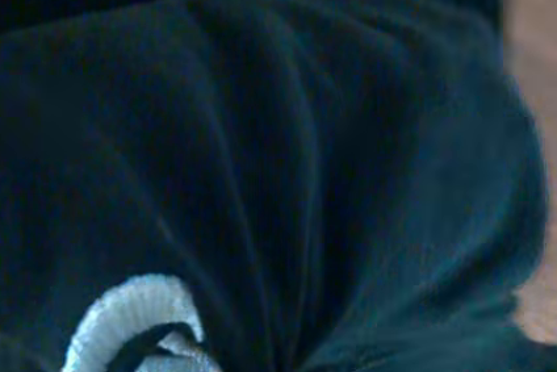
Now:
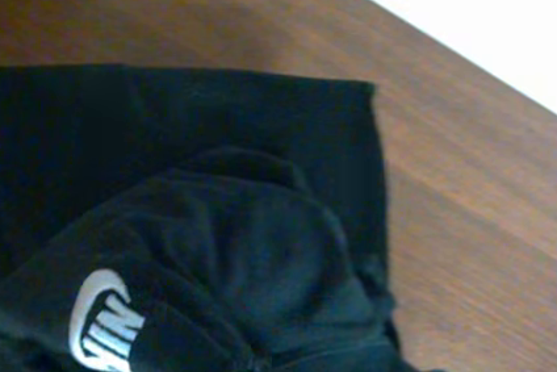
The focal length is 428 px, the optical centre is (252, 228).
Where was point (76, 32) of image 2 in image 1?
out of view
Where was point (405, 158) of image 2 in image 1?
[536, 31]
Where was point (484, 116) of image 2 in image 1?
out of view
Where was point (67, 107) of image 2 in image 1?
out of view
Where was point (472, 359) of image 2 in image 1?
out of view
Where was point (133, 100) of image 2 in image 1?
out of view
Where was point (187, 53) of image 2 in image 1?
out of view
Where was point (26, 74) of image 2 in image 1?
out of view
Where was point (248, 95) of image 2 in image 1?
out of view
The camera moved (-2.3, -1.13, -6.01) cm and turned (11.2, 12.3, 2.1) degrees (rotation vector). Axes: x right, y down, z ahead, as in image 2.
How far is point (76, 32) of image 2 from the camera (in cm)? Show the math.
Same point in image 1: out of view, so can't triangulate
Depth ≈ 34.9 cm
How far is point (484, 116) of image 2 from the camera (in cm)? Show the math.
Same point in image 1: out of view, so can't triangulate
Depth ≈ 42.7 cm
